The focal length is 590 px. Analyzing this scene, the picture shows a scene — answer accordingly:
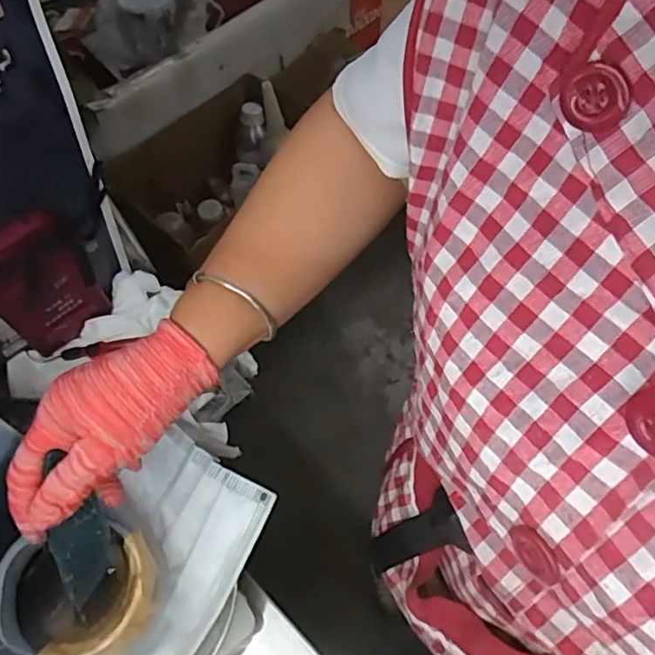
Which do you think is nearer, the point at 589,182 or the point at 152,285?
the point at 589,182

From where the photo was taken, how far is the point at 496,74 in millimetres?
219

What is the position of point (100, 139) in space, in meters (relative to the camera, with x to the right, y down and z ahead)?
(-0.430, -0.356, 1.083)

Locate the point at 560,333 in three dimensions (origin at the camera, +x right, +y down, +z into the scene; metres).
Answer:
(0.087, 0.002, 0.224)

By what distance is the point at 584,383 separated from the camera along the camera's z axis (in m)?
0.22

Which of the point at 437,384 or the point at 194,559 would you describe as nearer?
the point at 437,384

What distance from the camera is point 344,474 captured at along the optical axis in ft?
4.70

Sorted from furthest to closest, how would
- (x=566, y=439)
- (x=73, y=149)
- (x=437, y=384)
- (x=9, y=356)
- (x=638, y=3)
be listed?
(x=9, y=356), (x=73, y=149), (x=437, y=384), (x=566, y=439), (x=638, y=3)

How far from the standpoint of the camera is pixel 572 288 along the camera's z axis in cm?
22.1

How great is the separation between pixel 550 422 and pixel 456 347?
0.05 metres

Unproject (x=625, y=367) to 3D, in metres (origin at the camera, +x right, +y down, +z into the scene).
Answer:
(0.105, 0.014, 0.213)

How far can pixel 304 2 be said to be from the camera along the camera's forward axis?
1302 mm

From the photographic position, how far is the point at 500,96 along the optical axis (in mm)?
220

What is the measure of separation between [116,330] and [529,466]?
0.43 meters

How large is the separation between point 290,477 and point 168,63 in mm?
937

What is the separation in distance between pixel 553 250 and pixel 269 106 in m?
1.12

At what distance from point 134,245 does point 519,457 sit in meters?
0.44

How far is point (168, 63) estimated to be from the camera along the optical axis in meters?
1.14

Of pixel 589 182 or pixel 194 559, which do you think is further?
pixel 194 559

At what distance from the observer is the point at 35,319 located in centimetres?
51.6

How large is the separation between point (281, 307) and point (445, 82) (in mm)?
173

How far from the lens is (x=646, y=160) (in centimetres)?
19.7

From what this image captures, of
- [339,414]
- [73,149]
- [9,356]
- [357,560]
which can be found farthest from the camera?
[339,414]
